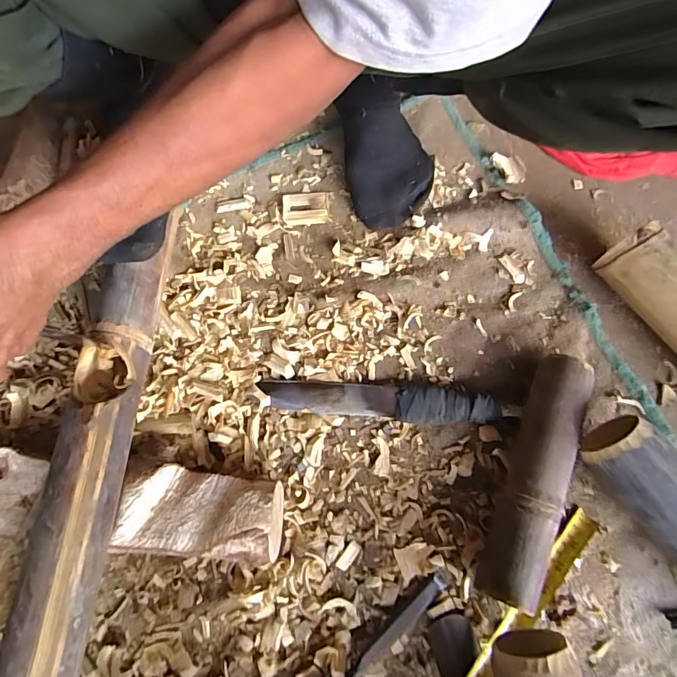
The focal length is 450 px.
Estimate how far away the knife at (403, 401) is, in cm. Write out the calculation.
Edge pixels: (268, 401), (520, 407)
Physical size across the view ≈ 26.1 cm
Apparent size = √((520 - 268)² + (407 - 401)²) = 252 px
Distance = focal length · physical size / apparent size = 450 · 26.1 / 252 = 46.6 cm
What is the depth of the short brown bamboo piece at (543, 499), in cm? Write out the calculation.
Edge pixels: (572, 356), (505, 603)
Physical size across the view ≈ 24.3 cm
Apparent size = √((572 - 505)² + (603 - 356)²) = 256 px
Distance = focal length · physical size / apparent size = 450 · 24.3 / 256 = 42.7 cm
